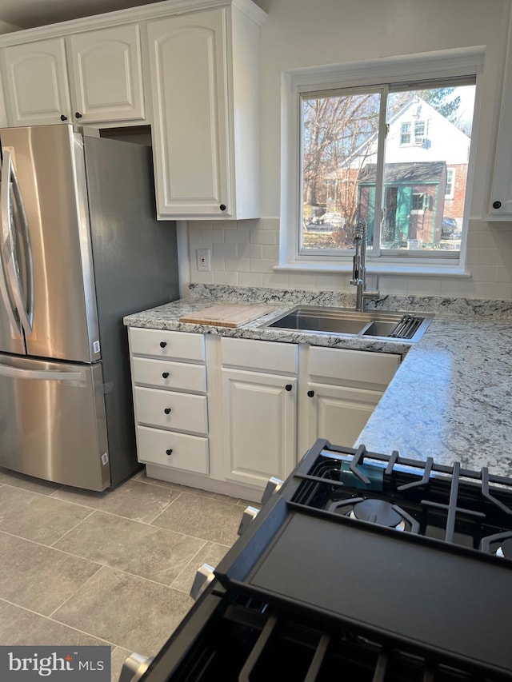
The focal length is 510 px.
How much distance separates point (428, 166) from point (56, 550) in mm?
2534

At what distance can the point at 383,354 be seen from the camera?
2139 mm

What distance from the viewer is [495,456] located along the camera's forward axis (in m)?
1.04

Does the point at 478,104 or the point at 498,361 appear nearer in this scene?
the point at 498,361

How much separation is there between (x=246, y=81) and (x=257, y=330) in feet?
4.10

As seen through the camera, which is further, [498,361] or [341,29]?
[341,29]

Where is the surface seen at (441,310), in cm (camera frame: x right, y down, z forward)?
(93, -15, 258)

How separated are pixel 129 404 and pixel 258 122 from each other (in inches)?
65.2

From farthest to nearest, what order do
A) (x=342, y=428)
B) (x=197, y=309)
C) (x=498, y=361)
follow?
(x=197, y=309)
(x=342, y=428)
(x=498, y=361)

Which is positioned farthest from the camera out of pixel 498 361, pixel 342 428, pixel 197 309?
pixel 197 309

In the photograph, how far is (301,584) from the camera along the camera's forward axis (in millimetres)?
635

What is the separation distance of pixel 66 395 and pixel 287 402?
1.12 metres

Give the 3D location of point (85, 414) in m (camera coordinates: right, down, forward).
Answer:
(-0.86, 0.37, 2.59)

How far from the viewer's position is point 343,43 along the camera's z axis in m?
2.50

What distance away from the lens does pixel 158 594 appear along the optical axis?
2014mm

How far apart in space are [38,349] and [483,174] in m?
2.32

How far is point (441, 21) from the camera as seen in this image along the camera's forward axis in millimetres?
2305

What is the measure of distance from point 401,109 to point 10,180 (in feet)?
6.32

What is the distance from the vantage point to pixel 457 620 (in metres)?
0.58

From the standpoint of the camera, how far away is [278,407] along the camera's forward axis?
243 cm

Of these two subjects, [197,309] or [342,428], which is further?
[197,309]

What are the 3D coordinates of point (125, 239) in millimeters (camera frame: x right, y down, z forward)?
(-668, -519, 2625)

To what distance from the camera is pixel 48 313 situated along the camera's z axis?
2.51 m
